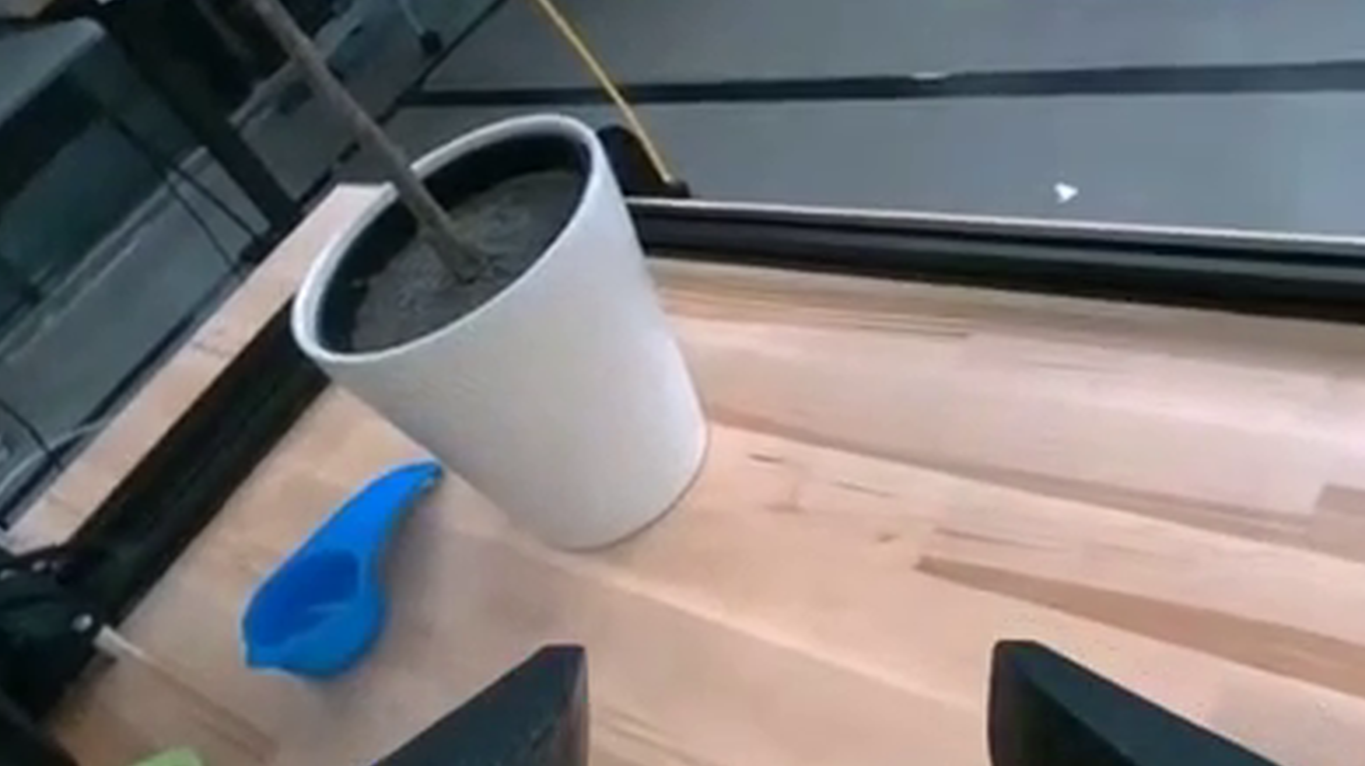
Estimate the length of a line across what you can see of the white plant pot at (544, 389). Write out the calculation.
Real size ≈ 11.2 cm
Opposite edges: (431, 452), (631, 227)
Size in the image = √((631 − 431)² + (452 − 227)²) = 301 px
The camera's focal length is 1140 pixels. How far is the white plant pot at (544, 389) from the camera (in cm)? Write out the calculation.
Depth = focal length × real size / size in the image = 1140 × 11.2 / 301 = 42.4 cm
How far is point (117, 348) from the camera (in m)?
3.342
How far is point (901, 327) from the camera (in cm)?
49.5
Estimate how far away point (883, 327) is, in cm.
50.0
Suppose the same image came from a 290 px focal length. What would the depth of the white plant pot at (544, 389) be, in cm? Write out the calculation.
Depth = focal length × real size / size in the image = 290 × 11.2 / 301 = 10.8 cm
